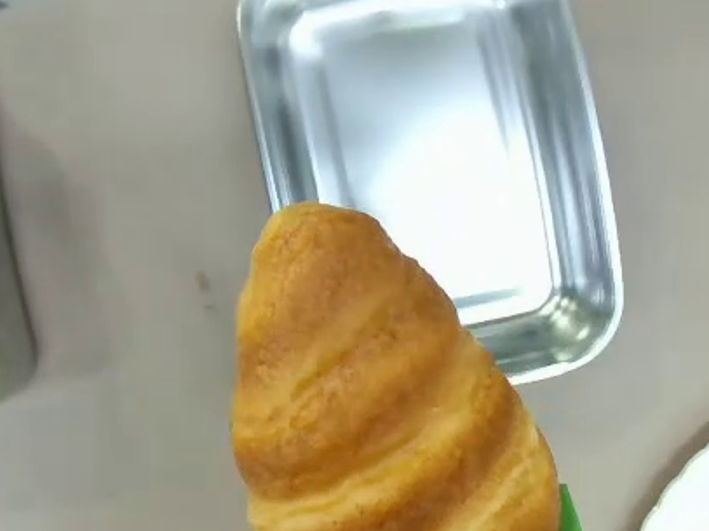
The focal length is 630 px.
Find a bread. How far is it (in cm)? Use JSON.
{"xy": [394, 460], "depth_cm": 10.3}
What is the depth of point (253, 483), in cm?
11.0
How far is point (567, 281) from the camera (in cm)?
29.3
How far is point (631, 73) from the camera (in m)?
0.282
